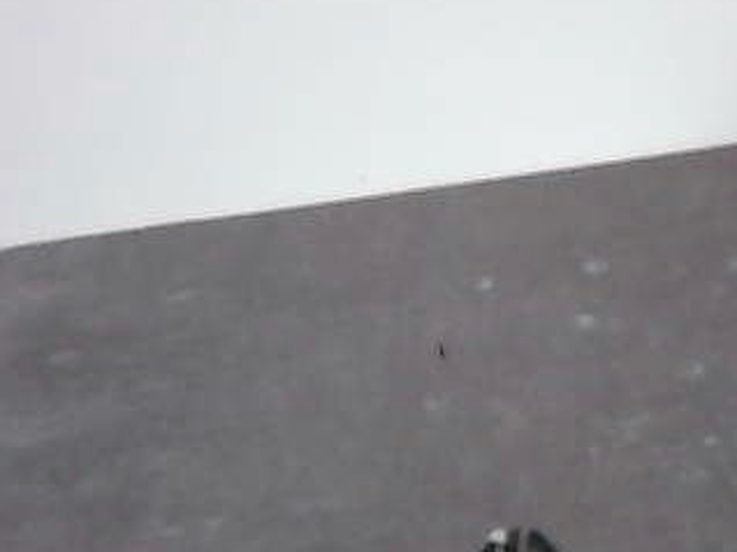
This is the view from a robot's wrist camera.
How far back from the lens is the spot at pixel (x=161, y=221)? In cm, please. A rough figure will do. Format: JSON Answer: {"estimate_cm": 82}
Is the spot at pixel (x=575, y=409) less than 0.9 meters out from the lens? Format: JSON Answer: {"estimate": true}
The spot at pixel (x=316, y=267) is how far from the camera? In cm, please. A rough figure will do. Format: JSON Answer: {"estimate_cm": 69}
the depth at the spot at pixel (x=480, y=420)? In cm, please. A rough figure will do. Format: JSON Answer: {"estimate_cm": 47}
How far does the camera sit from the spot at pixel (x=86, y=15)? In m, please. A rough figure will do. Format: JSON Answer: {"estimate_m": 0.76}
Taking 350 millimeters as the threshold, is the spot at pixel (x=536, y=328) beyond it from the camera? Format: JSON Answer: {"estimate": true}
